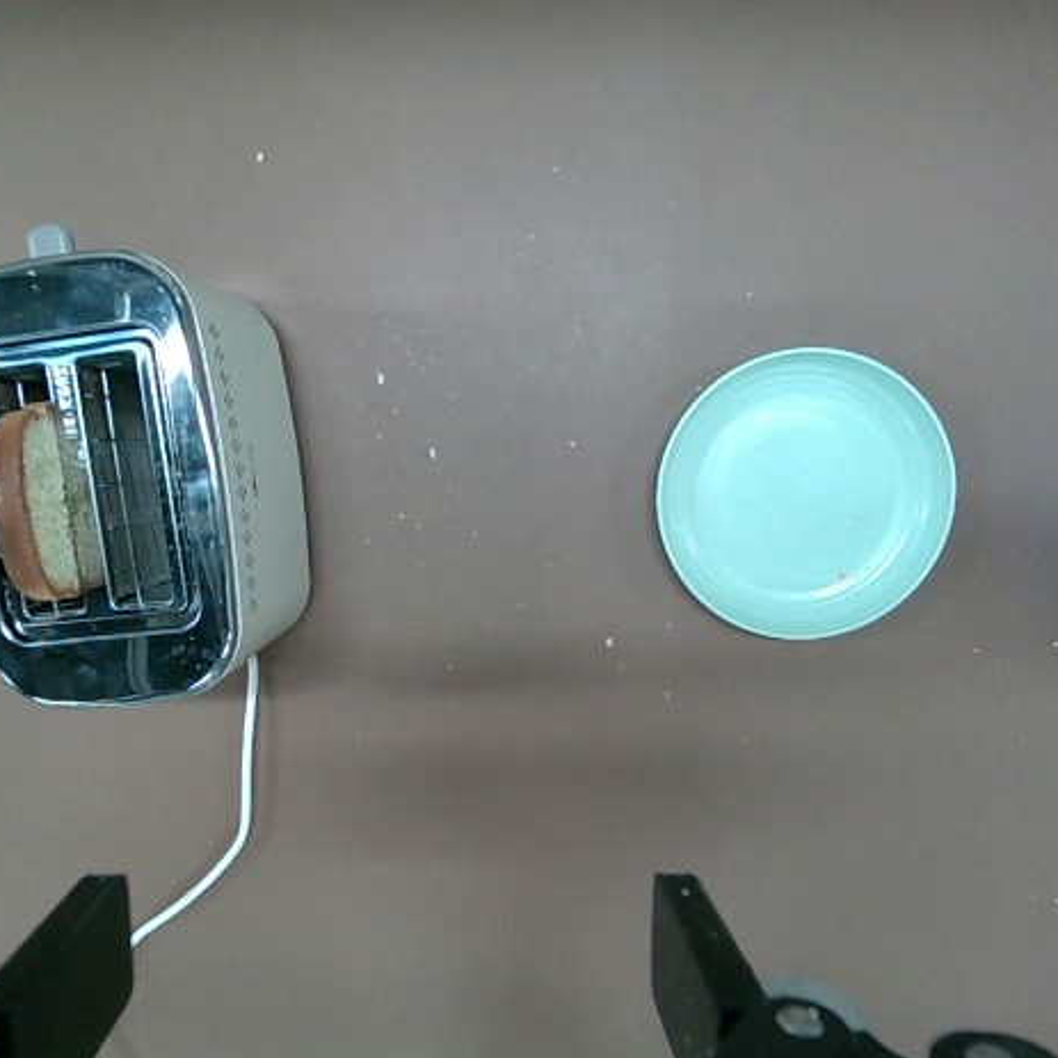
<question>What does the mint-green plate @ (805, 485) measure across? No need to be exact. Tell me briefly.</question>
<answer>Around 8 in, I'd say.</answer>
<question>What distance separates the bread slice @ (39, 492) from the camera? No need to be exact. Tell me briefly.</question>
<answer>Roughly 18 in from the viewpoint.</answer>
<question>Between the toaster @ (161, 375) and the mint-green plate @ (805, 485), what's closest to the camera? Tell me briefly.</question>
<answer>The toaster is closest.</answer>
